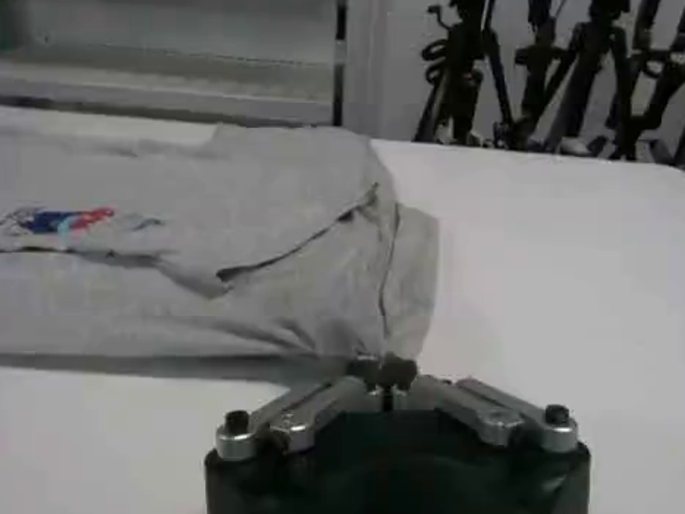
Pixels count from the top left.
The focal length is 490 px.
<question>From this vantage point, how far off is the T-shirt at [189, 265] in metres?</question>
<answer>0.326 m</answer>
<question>Is pixel [612, 15] more in the foreground than pixel [255, 40]? Yes or no?</question>
<answer>yes</answer>
<question>With pixel [159, 313] as zero, what's the depth of pixel [12, 137] in metres?</question>
<answer>0.249 m</answer>
<question>For this image, determine the depth of pixel [301, 316]. Report lengths in metres.</question>
<answer>0.281 m</answer>
<question>Is the camera closer to pixel [138, 194] than to pixel [671, 60]? Yes or no?</question>
<answer>yes</answer>
<question>Q: distance between the T-shirt at [189, 265] and pixel [301, 316] in metres?</question>
<answer>0.094 m</answer>
